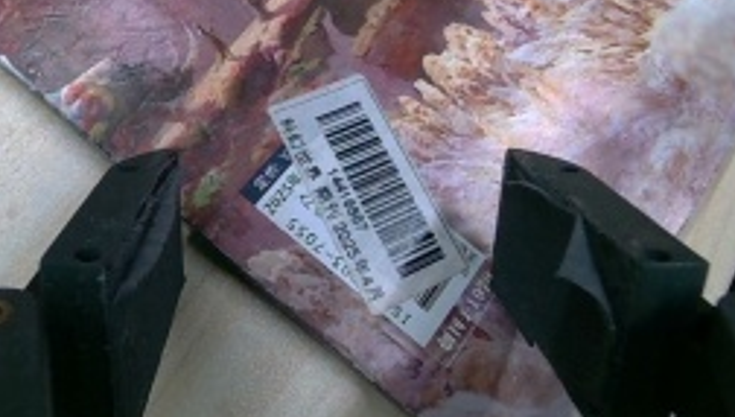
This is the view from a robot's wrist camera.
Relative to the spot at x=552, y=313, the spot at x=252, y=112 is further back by 0.032 metres.
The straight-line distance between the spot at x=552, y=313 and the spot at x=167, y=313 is 0.050 metres.
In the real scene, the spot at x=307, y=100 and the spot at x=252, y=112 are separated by 0.011 metres, point to point.
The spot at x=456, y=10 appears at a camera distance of 0.134 metres.
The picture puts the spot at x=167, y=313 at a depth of 0.083 metres.
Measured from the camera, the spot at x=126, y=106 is 0.112 metres away.
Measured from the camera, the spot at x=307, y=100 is 0.121 metres away.
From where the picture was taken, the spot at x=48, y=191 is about 0.105 metres away.
